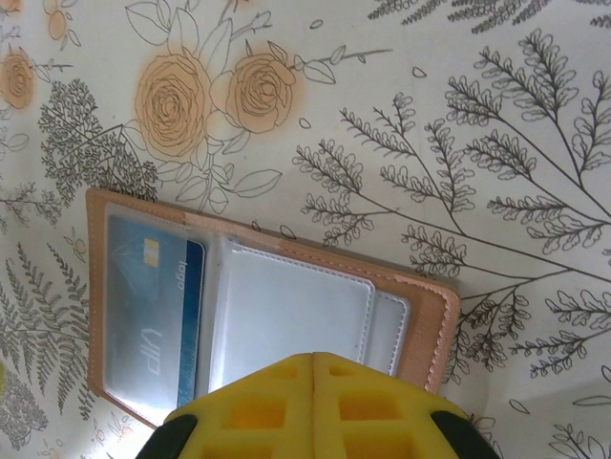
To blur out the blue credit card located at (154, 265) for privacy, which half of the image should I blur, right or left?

left

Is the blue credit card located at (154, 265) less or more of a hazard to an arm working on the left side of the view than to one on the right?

more

